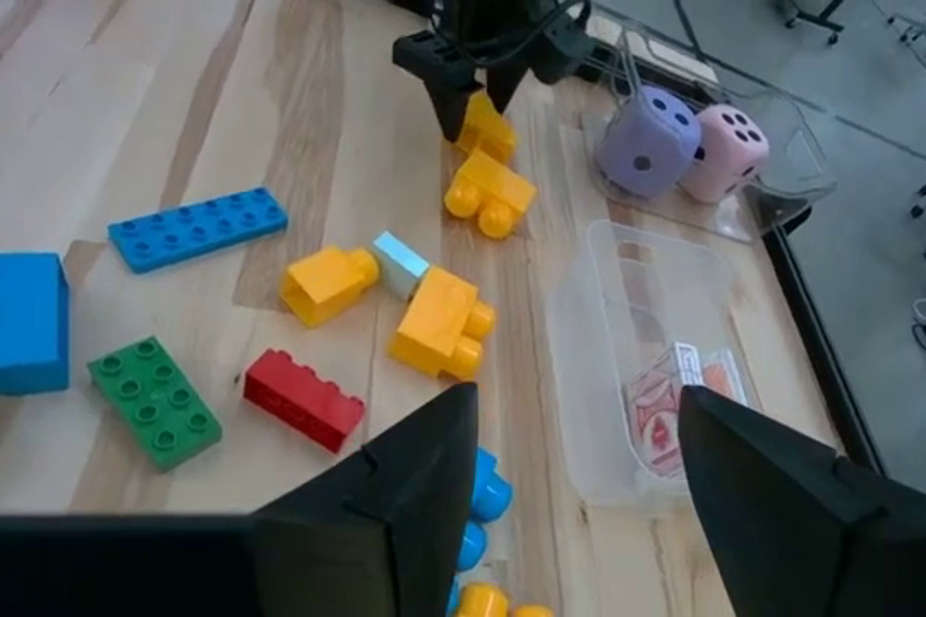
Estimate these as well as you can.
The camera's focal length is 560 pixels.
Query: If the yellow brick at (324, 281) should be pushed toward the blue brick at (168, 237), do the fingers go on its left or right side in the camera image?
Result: Right.
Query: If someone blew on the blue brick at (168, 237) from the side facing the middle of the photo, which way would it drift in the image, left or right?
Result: Left.
